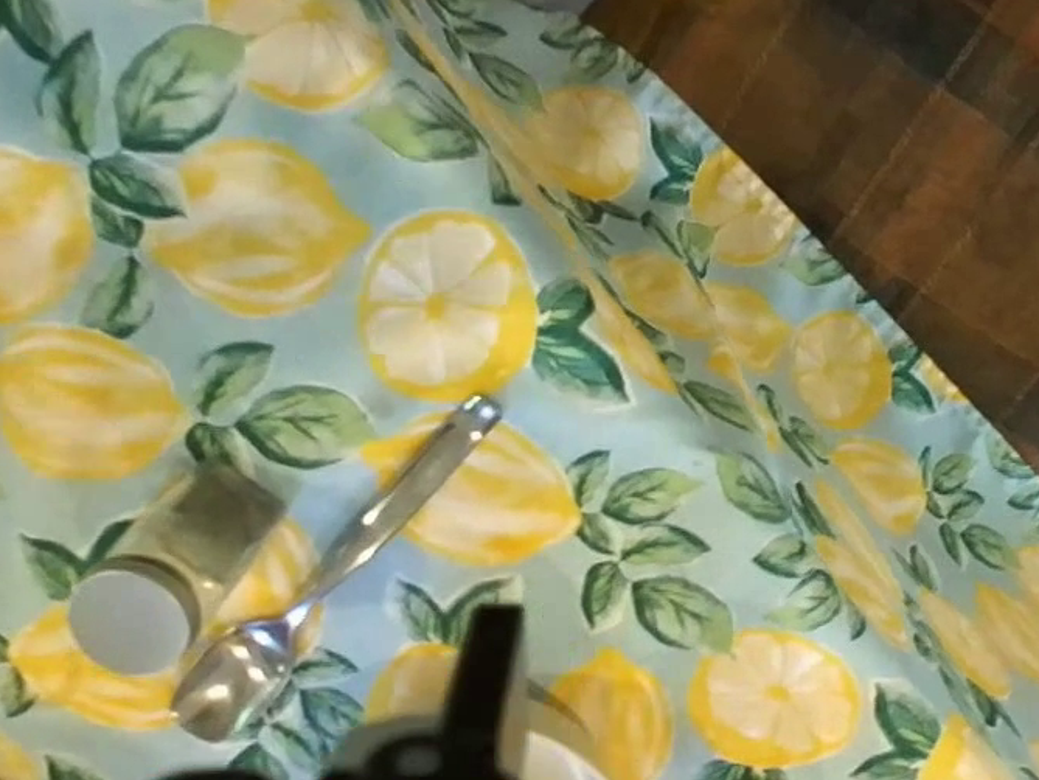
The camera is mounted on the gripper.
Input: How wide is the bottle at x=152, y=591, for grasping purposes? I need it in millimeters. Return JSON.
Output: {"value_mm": 41}
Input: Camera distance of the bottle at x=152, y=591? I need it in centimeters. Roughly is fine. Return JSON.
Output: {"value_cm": 39}
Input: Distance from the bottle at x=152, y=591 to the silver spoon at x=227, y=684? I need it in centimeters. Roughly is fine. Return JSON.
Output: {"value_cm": 11}
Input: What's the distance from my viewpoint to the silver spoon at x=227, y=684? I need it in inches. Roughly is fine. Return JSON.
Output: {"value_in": 19}
